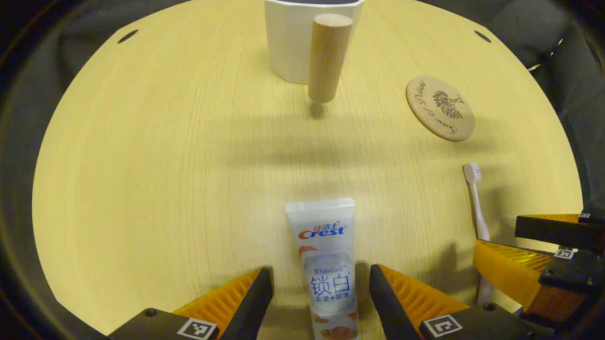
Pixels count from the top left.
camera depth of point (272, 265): 146 millimetres
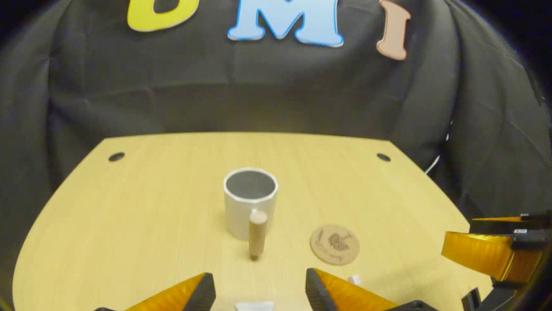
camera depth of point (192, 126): 703 millimetres
